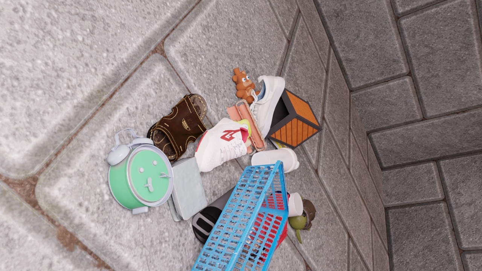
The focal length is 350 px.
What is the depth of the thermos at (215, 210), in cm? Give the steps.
Edges: (236, 185), (203, 243)
Actual span across the view ≈ 17.7 cm
Apparent span = √((236 - 203)² + (243 - 185)²) = 67 px
Distance = focal length · actual span / apparent span = 350 · 17.7 / 67 = 92.5 cm
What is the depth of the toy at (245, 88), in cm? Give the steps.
Edges: (241, 70), (249, 104)
Actual span across the view ≈ 11.9 cm
Apparent span = √((249 - 241)² + (104 - 70)²) = 35 px
Distance = focal length · actual span / apparent span = 350 · 11.9 / 35 = 119.0 cm
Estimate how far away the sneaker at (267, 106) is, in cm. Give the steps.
Edges: (283, 78), (262, 136)
Actual span across the view ≈ 20.5 cm
Apparent span = √((283 - 262)² + (136 - 78)²) = 62 px
Distance = focal length · actual span / apparent span = 350 · 20.5 / 62 = 115.7 cm
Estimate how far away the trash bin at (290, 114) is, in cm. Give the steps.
Edges: (305, 100), (286, 145)
Actual span across the view ≈ 17.9 cm
Apparent span = √((305 - 286)² + (145 - 100)²) = 49 px
Distance = focal length · actual span / apparent span = 350 · 17.9 / 49 = 127.9 cm
